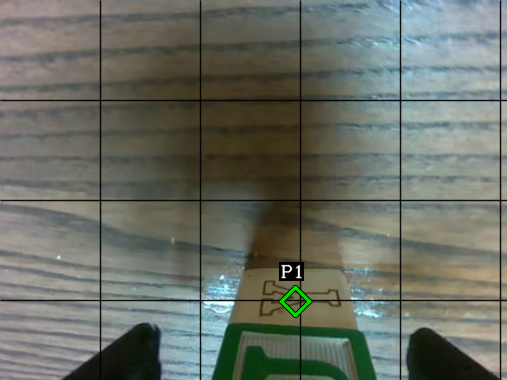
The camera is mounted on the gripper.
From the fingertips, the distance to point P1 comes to 1.1 centimeters.
